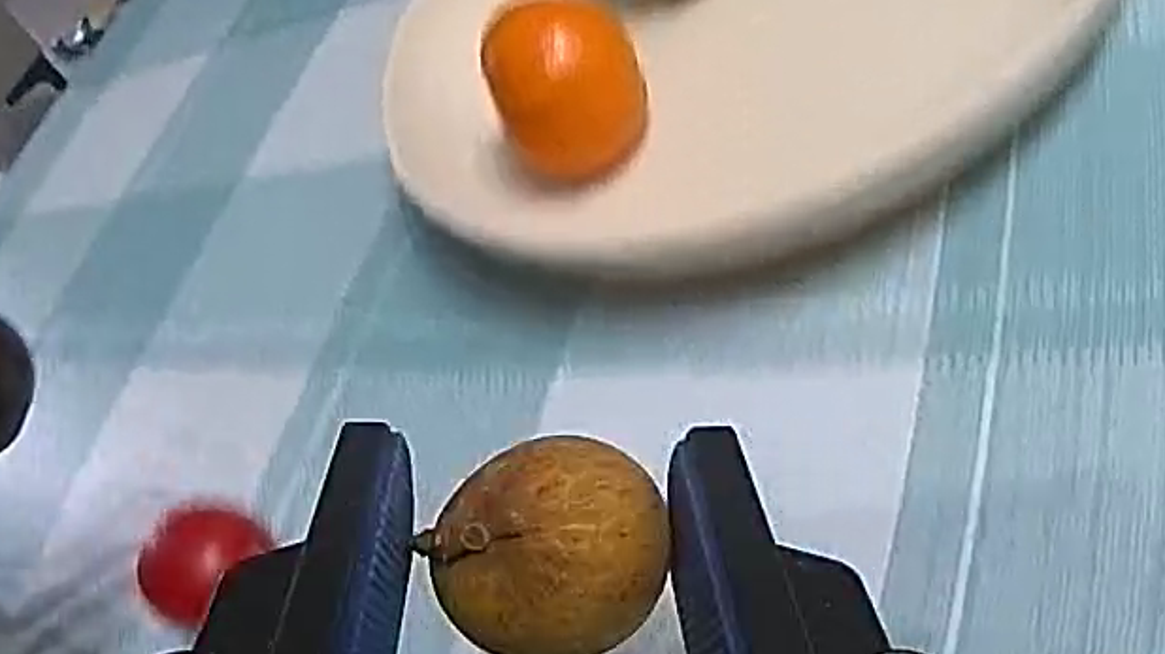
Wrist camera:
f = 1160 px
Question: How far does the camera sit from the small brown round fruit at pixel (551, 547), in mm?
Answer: 129 millimeters

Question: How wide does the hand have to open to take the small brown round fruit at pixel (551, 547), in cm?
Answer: 3.0 centimeters

